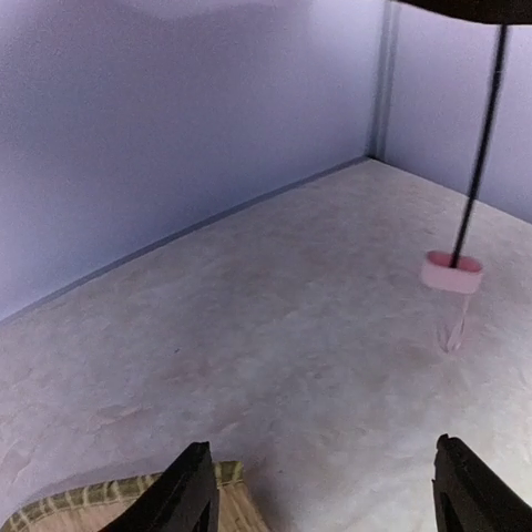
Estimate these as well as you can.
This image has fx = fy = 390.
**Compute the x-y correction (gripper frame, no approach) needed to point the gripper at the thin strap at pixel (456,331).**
Right: 14.8 centimeters; down: 15.5 centimeters

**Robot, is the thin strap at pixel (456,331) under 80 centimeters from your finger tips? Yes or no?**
Yes

